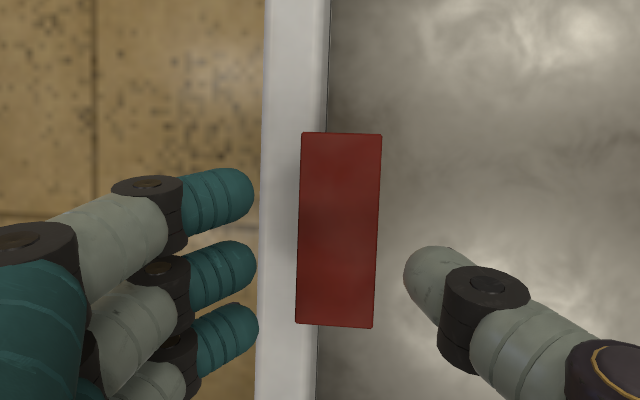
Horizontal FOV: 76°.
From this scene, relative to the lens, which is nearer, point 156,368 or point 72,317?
point 72,317

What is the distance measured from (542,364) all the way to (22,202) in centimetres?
166.0

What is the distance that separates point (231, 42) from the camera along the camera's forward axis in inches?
50.40

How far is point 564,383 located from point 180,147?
52.32 inches

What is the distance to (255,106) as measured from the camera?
1289mm

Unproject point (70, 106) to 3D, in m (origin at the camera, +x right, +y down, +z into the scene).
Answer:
(-0.820, -0.307, 1.347)

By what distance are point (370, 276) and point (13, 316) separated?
0.17 m

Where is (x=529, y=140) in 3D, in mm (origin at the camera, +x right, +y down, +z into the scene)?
(188, -53, 368)

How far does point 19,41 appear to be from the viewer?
52.99 inches

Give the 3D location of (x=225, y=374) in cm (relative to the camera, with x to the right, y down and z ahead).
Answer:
(-31.5, 58.2, 136.7)

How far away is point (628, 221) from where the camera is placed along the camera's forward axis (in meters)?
0.36

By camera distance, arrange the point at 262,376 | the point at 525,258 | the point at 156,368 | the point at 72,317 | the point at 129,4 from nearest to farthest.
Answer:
the point at 72,317 → the point at 156,368 → the point at 262,376 → the point at 525,258 → the point at 129,4

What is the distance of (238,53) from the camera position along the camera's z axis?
1281 mm

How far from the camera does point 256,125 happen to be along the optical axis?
1.29 metres

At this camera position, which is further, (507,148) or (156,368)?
(507,148)

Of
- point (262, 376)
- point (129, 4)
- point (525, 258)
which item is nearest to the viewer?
point (262, 376)

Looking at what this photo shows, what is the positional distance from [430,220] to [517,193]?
81 millimetres

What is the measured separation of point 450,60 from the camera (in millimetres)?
369

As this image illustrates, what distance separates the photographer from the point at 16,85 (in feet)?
4.46

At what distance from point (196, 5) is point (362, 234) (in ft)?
4.24

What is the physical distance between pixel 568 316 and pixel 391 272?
165 mm

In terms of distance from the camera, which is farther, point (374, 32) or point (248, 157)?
point (248, 157)

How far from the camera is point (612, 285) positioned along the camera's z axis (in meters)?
0.37
